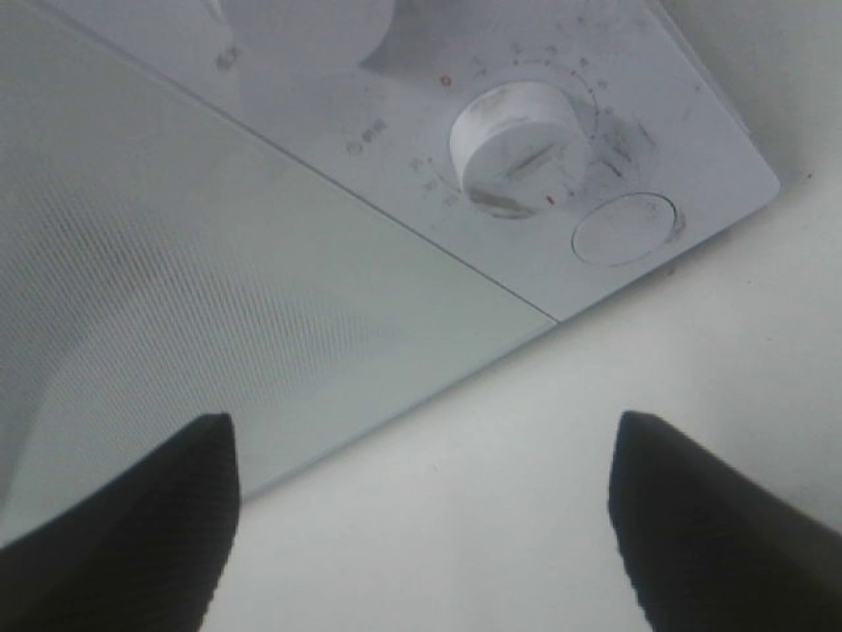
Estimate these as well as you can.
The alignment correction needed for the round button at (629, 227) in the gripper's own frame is 7.4 cm to the right and 1.1 cm up.
